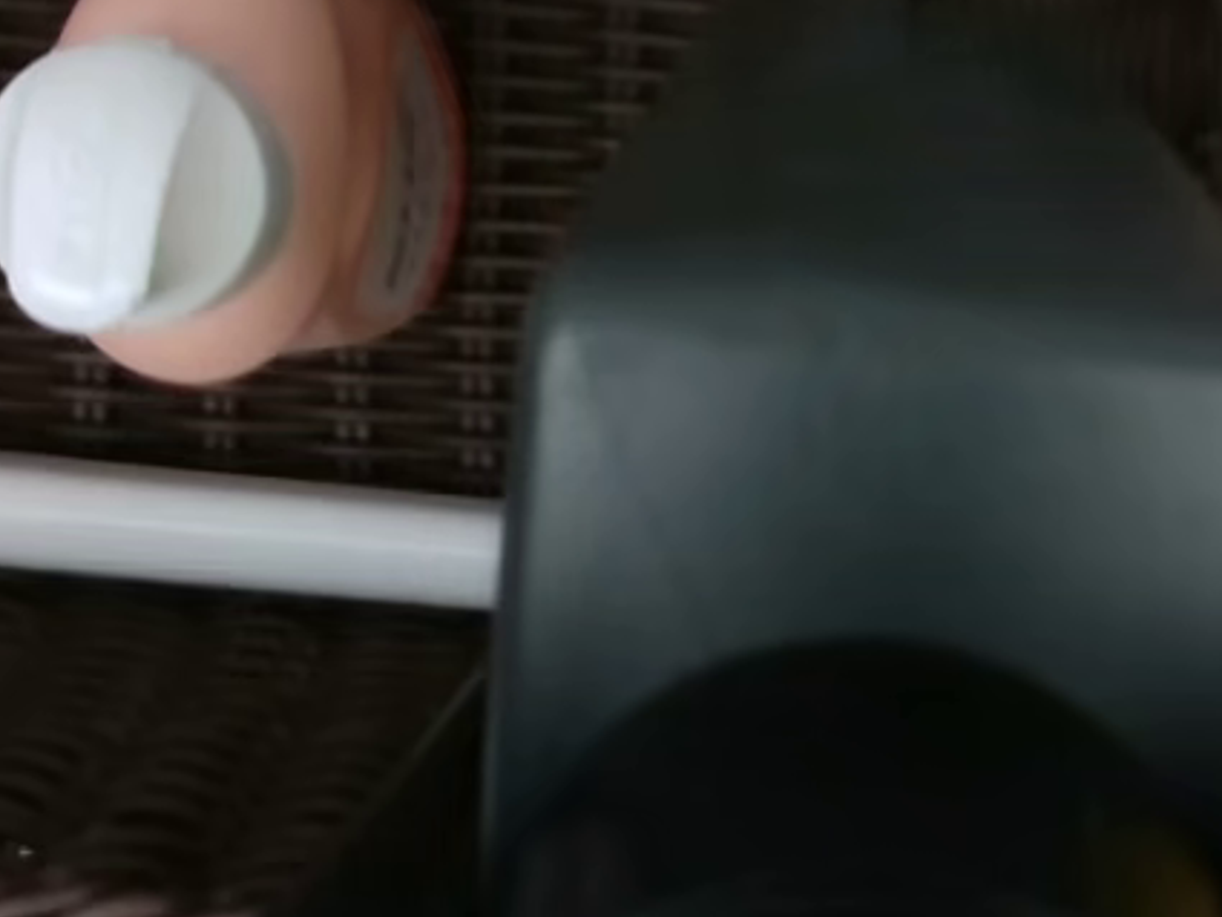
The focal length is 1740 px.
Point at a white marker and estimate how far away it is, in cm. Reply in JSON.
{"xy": [182, 533], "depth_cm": 26.0}
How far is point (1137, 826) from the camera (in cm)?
8.1
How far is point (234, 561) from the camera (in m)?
0.260
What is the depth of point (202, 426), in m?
0.277
